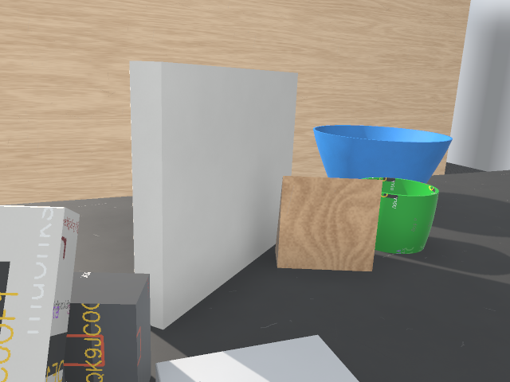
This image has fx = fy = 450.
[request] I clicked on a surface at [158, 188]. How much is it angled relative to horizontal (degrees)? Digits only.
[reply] 90
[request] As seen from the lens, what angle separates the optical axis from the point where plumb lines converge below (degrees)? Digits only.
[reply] 76
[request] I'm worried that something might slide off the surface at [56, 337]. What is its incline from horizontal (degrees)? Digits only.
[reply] 90
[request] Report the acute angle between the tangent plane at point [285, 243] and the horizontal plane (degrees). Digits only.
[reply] 90
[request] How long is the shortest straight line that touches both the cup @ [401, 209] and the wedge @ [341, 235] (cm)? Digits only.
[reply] 2
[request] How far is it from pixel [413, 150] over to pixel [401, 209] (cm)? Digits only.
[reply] 13
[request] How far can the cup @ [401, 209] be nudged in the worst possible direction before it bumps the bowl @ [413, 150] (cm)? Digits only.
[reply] 4
